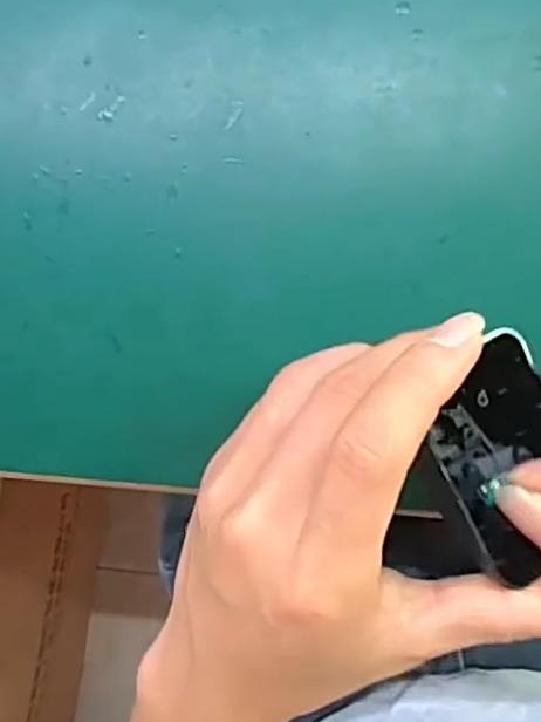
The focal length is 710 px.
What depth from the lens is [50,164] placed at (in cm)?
30.2

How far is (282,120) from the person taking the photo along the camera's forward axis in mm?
292

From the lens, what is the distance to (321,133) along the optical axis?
11.48 inches

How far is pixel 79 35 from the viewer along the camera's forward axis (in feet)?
0.97

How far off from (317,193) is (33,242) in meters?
0.12

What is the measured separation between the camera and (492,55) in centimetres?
28.8

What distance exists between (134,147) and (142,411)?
0.11m

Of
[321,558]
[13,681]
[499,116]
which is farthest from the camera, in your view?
[13,681]

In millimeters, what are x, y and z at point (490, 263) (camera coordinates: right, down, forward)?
(86, -40, 290)

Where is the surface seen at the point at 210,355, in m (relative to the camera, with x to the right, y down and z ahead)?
(-0.026, -0.003, 0.298)

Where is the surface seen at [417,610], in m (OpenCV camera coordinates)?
(0.043, 0.074, 0.224)

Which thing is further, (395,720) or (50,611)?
(50,611)

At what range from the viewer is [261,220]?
11.63 inches

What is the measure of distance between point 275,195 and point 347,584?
16.5cm

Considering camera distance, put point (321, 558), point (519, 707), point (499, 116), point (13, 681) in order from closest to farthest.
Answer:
point (321, 558) < point (499, 116) < point (519, 707) < point (13, 681)

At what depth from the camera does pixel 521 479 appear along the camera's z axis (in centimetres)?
21.5

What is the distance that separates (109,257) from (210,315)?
0.167 ft

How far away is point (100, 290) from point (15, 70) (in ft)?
0.34

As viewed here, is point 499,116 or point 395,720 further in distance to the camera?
point 395,720

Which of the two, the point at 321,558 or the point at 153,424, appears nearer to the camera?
the point at 321,558

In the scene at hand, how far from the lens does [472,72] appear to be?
28.8 centimetres

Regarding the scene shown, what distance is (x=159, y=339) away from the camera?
0.30 meters

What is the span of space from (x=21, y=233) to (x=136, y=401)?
90 millimetres
